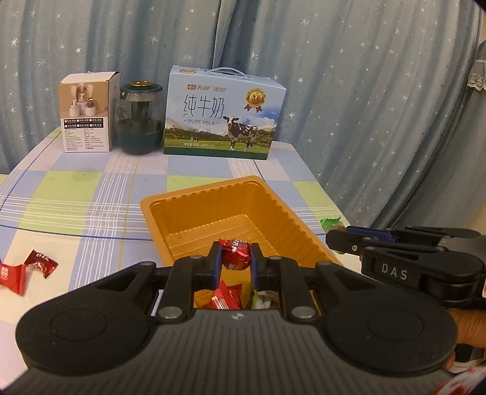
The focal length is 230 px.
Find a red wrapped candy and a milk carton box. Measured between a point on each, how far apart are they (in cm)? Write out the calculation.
Red wrapped candy: pixel (235, 253), depth ≈ 13.7 cm
Milk carton box: pixel (223, 121), depth ≈ 51.6 cm
Gap across the image ≈ 20.7 cm
Depth gap = 51.6 − 13.7 = 37.9 cm
Total distance = √(gap across the image² + depth gap²) = √(20.7² + 37.9²) = 43.2 cm
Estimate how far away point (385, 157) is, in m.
0.930
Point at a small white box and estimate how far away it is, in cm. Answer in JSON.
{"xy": [87, 112], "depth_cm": 41.7}
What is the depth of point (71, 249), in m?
0.277
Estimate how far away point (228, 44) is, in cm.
60.2
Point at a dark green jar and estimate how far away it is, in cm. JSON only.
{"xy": [139, 118], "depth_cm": 45.8}
